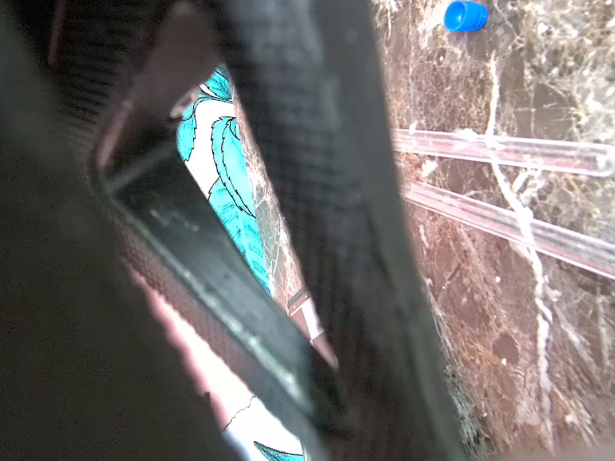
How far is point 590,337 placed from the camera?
8.63 inches

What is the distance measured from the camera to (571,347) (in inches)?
8.94

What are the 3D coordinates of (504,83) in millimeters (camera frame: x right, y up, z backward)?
(110, 80, -232)

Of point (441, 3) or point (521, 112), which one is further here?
point (441, 3)

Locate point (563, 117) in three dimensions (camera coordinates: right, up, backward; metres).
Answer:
(0.125, 0.055, -0.210)

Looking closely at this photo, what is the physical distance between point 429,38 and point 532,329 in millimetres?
181

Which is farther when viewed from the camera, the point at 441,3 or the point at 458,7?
the point at 441,3

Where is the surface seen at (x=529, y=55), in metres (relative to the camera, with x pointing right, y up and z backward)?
(0.116, 0.089, -0.218)

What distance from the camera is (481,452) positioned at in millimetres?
286

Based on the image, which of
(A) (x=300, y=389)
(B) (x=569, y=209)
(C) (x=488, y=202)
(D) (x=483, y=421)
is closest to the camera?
(A) (x=300, y=389)

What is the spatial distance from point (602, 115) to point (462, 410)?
0.636 feet

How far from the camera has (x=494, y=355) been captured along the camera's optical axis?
0.873ft

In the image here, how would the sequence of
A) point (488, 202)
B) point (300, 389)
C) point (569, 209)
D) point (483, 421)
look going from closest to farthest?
point (300, 389) → point (569, 209) → point (488, 202) → point (483, 421)

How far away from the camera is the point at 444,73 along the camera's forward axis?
10.36 inches

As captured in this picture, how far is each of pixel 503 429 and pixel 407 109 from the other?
204 mm

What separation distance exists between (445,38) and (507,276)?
0.145m

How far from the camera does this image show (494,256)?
25.5 centimetres

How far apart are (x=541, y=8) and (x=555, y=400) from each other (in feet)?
0.636

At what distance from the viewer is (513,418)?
26.3 centimetres

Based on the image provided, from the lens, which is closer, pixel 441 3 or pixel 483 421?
pixel 441 3

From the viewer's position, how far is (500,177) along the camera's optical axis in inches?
9.59

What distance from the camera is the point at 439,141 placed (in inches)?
10.81

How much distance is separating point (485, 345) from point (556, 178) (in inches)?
4.21
